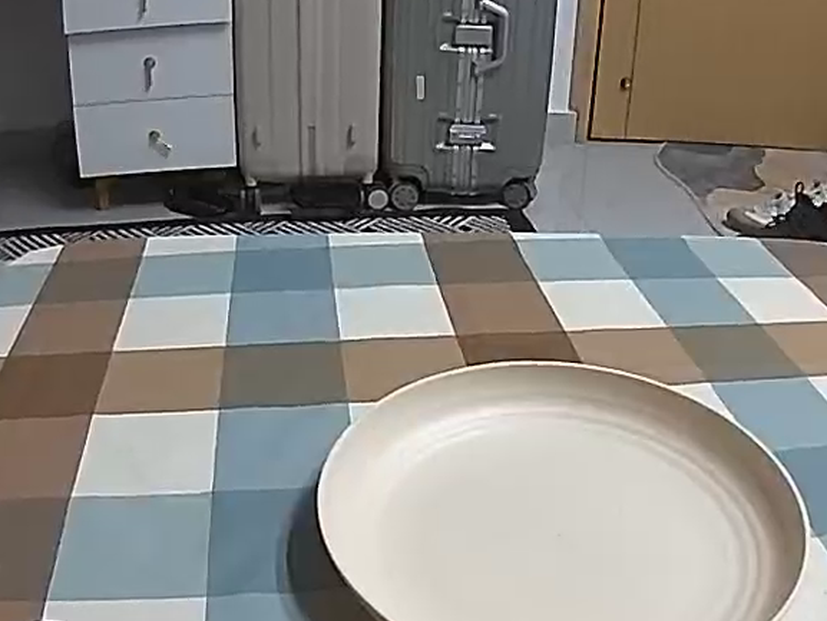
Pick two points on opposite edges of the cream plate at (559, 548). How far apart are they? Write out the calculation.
Real span: about 19.9 cm
Opposite edges: (314, 502), (807, 551)
Span in pixels = sqrt((807 - 314)^2 + (551 - 502)^2) = 495 px
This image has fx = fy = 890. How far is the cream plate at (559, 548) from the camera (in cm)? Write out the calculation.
Depth = focal length * real span / span in pixels = 890 * 19.9 / 495 = 35.8 cm
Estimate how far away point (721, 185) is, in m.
2.205
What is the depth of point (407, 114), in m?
1.778
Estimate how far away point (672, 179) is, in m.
2.215
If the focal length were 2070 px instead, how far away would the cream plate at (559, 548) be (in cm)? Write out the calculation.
Depth = focal length * real span / span in pixels = 2070 * 19.9 / 495 = 83.2 cm
